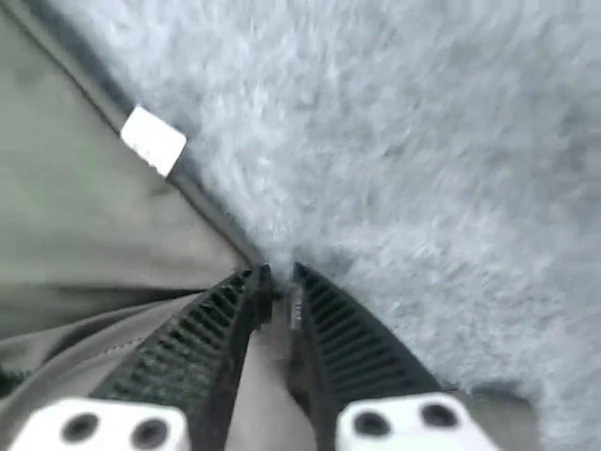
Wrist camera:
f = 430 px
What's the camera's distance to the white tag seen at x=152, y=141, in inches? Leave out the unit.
4.8
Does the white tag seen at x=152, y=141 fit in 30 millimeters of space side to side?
Yes.
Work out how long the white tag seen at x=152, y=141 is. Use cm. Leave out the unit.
1.7
